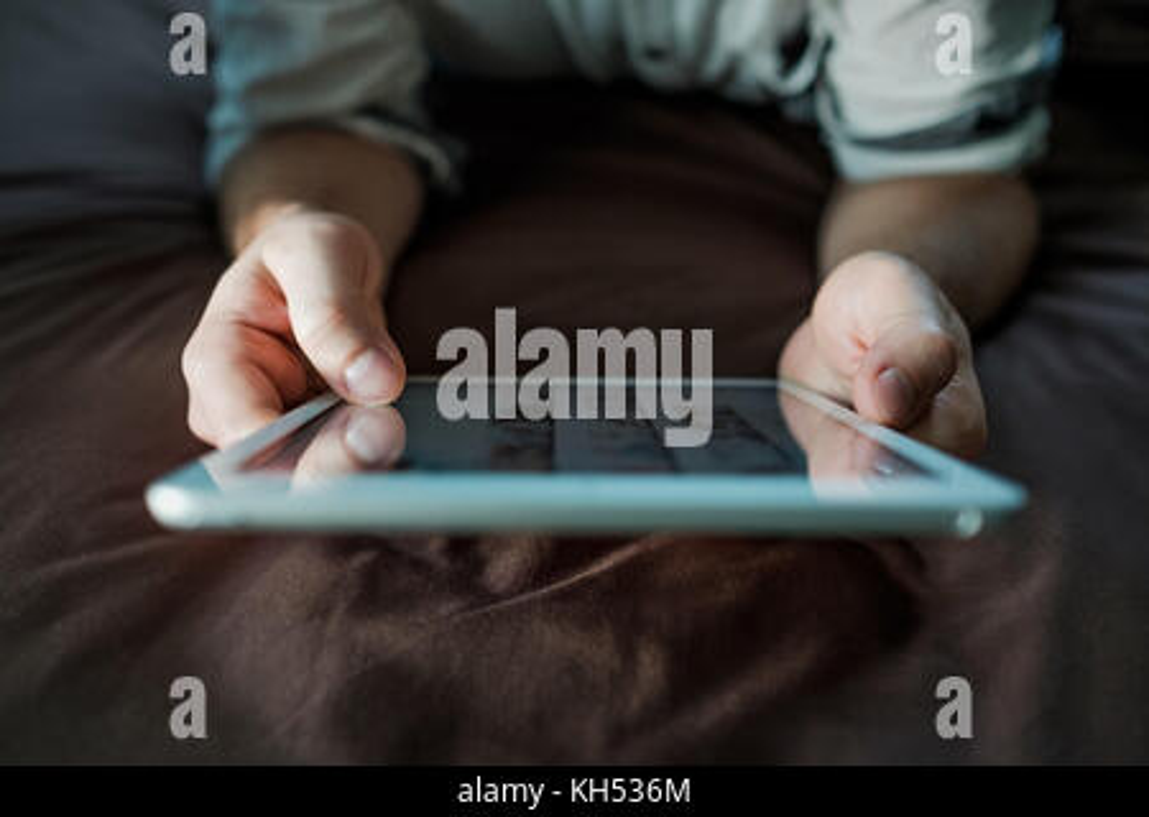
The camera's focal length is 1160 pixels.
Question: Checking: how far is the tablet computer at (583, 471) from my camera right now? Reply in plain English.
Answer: The tablet computer at (583, 471) appears at a camera distance of 31.1 cm.

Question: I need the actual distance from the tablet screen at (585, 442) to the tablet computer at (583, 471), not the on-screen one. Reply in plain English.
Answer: The tablet screen at (585, 442) and the tablet computer at (583, 471) sit about 4.0 cm from each other.

